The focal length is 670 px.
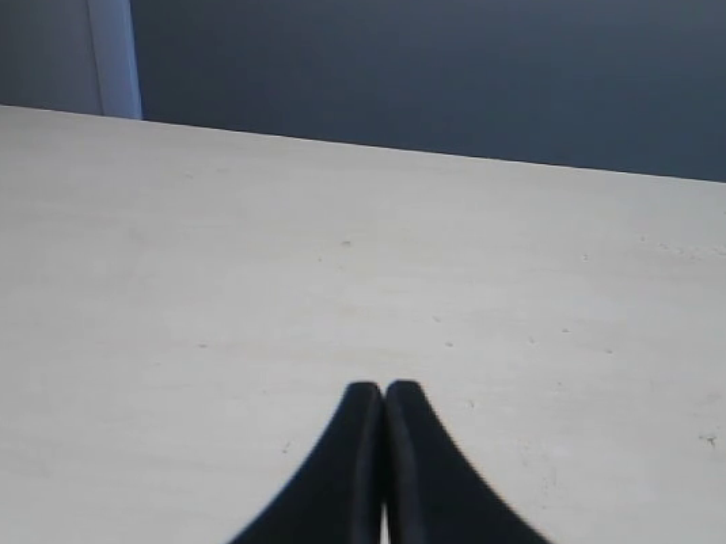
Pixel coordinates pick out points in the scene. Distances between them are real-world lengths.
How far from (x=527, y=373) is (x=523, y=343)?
3.0 centimetres

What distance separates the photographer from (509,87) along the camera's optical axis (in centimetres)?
90.3

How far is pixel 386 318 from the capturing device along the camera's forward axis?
45.0 centimetres

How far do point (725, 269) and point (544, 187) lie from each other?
17.3 cm

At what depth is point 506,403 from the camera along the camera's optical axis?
0.391m

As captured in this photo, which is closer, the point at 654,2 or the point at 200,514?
the point at 200,514

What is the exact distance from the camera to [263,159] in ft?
2.096

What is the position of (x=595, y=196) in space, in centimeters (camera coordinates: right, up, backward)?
(22.1, 7.2, -63.2)

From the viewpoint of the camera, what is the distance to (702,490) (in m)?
0.348

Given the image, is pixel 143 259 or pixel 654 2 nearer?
pixel 143 259

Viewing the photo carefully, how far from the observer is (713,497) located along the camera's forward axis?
0.345 m

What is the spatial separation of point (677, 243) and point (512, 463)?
31.0cm

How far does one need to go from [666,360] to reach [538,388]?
98 millimetres

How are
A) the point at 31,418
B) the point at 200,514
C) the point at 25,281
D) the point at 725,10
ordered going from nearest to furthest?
the point at 200,514
the point at 31,418
the point at 25,281
the point at 725,10

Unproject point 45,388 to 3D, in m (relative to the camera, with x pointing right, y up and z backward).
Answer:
(-0.174, -0.064, -0.375)

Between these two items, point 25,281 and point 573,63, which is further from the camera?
point 573,63

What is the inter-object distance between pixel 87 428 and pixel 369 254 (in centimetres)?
23.9

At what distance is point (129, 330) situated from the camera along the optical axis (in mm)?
421

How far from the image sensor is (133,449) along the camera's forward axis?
34.3cm

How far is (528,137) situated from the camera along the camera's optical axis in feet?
3.096

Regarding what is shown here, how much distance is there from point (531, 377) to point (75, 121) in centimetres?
52.4

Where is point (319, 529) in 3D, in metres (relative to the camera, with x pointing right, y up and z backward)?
(-0.005, -0.028, -0.073)

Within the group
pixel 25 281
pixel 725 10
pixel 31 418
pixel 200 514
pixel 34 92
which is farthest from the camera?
pixel 34 92
